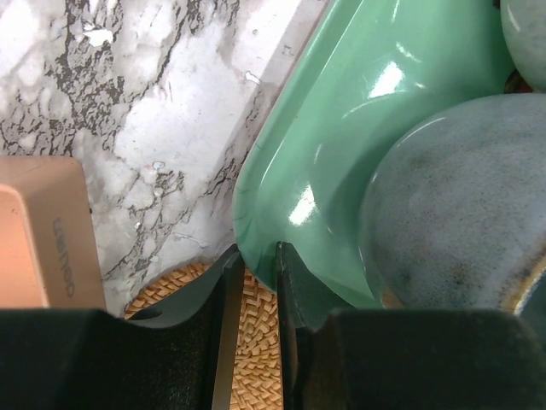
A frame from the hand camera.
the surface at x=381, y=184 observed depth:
126 mm
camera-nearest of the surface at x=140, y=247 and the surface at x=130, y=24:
The surface at x=130, y=24
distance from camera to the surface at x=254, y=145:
132 mm
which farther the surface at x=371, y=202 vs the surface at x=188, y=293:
The surface at x=371, y=202
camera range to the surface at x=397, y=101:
138 mm
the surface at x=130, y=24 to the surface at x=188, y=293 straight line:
99 mm
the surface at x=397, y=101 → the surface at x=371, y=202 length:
45 mm
